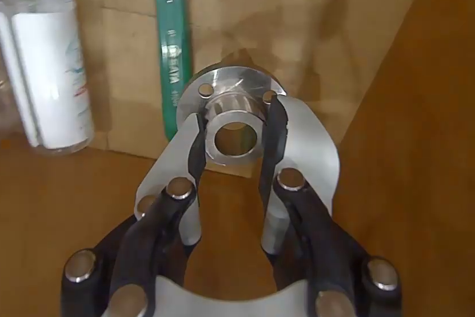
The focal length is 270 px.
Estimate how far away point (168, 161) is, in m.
0.10
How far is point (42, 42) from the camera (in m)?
0.14
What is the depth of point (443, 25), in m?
0.12
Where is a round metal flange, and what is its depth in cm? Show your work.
Pixel: (234, 110)
Edge pixels: (208, 157), (244, 66)
Span in the image = sqrt((244 - 208)**2 + (157 - 66)**2) = 98 px
Real span ~ 4.5 cm
Distance from the camera = focal length * real span / span in the image = 270 * 4.5 / 98 = 12.4 cm
